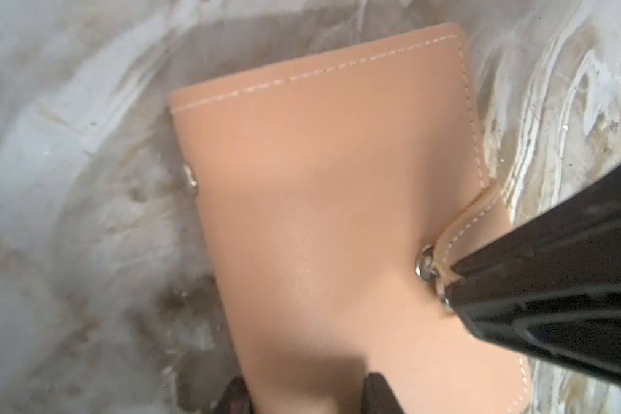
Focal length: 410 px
Question: Say the move that gets the fingers lined up with the closed card holder at column 329, row 177. (in centimetres)
Answer: 0.5 right and 4.9 up

Question: What distance along the pointing axis separates the jaws from the closed card holder at column 329, row 177 (centimetres)? Just the number.
Answer: 0.9

